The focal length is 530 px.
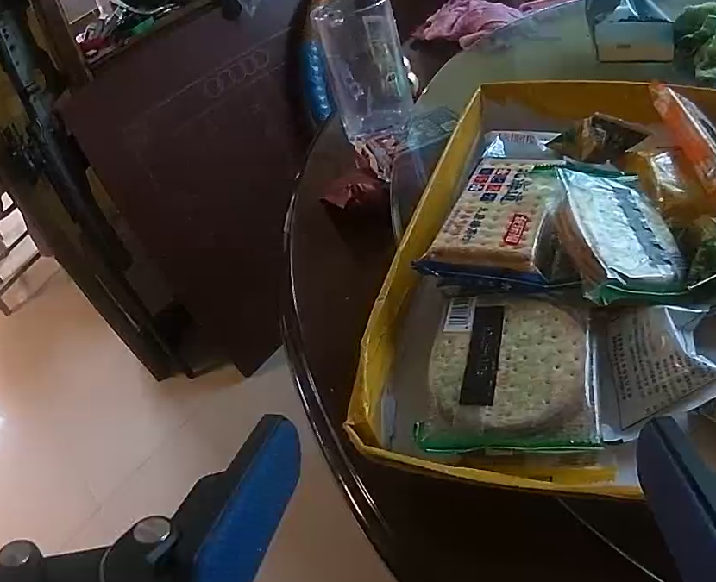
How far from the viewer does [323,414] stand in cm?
33.0

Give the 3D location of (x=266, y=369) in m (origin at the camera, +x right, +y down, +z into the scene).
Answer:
(-0.245, 0.204, 1.380)

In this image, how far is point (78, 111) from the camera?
1000 millimetres

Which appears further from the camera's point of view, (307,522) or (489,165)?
(307,522)

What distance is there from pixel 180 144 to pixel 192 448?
2.408 ft

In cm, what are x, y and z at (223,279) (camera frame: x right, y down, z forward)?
(-34.7, -2.7, 134.0)

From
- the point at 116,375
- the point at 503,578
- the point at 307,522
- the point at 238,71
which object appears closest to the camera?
the point at 503,578

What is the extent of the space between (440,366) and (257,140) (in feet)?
3.828

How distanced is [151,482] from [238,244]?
0.650 metres

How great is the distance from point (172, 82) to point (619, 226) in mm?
1124

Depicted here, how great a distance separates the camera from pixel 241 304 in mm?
1387

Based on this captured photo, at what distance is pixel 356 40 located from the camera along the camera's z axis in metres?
0.469

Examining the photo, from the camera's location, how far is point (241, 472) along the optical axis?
0.094 meters

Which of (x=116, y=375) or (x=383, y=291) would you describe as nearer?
(x=383, y=291)

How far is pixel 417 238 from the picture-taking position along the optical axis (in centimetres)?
30.4

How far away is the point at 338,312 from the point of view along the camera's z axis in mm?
384

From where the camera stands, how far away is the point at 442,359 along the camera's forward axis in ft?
0.789

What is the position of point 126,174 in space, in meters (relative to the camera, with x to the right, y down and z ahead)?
(-0.539, -0.255, 1.117)

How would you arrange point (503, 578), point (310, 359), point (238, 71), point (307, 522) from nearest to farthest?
point (503, 578)
point (310, 359)
point (307, 522)
point (238, 71)

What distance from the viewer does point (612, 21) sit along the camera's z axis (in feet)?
1.445

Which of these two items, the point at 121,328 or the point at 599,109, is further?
the point at 121,328

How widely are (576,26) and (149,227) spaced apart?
1.007 m

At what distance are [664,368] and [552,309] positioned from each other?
0.060 m
